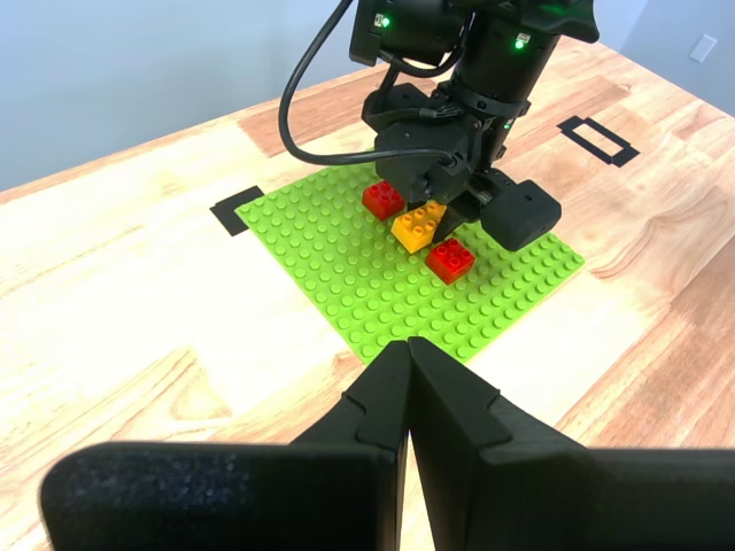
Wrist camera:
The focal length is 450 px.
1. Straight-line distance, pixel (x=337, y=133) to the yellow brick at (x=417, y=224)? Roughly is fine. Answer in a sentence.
The vector from pixel (x=337, y=133) to the yellow brick at (x=417, y=224) has a length of 18 centimeters.
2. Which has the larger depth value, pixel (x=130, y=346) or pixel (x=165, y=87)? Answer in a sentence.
Between pixel (x=165, y=87) and pixel (x=130, y=346), the one that lies farther from the camera is pixel (x=165, y=87).
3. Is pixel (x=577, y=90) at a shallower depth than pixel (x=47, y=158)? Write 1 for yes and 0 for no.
1
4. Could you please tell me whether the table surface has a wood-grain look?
Yes, the table surface has a visible wood-grain look.
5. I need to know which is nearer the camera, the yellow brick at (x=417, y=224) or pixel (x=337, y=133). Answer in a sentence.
Between the yellow brick at (x=417, y=224) and pixel (x=337, y=133), the one more in the foreground is the yellow brick at (x=417, y=224).
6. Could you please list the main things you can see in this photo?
The photo shows a black robot arm with a cable, toy bricks on a green studded baseplate, a wooden tabletop with black markings, and dark gripper jaws at the bottom edge.
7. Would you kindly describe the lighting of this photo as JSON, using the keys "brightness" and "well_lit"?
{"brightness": "bright", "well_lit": true}
